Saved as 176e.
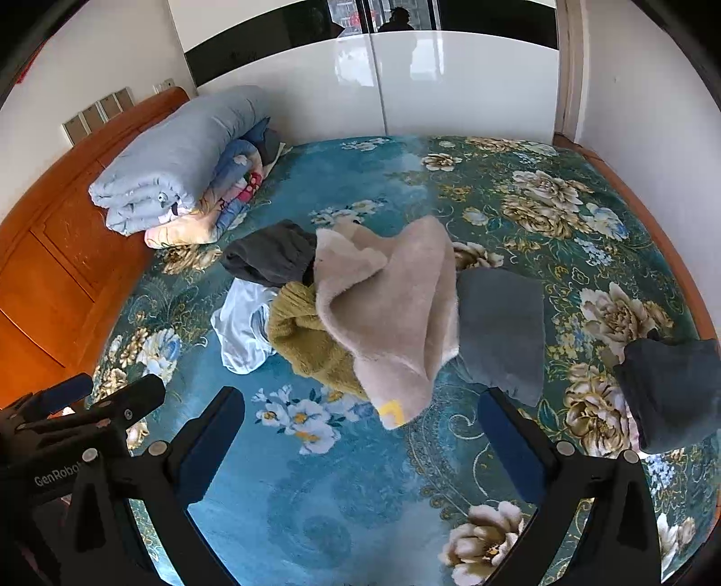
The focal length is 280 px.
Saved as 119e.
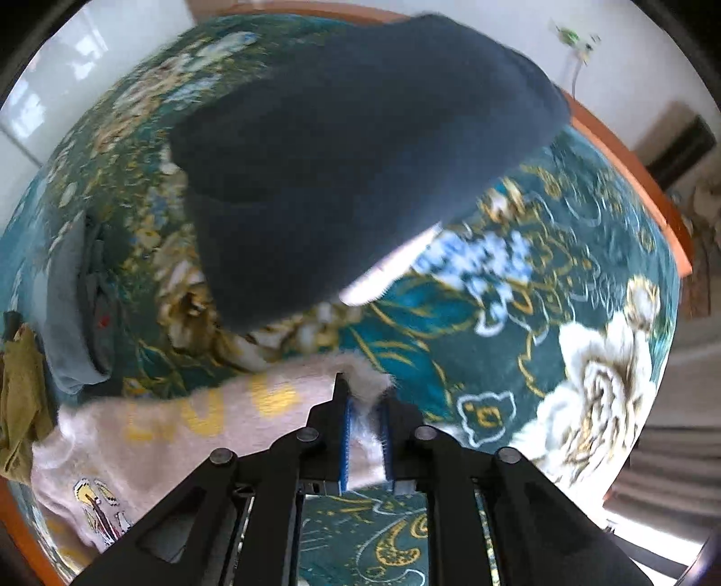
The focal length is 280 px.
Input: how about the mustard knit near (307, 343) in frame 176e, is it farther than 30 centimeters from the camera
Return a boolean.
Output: true
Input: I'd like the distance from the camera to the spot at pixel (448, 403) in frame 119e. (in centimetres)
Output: Somewhere near 22.1 centimeters.
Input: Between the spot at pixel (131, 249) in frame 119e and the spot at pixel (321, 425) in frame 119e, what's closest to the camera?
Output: The spot at pixel (321, 425) in frame 119e is closer to the camera.
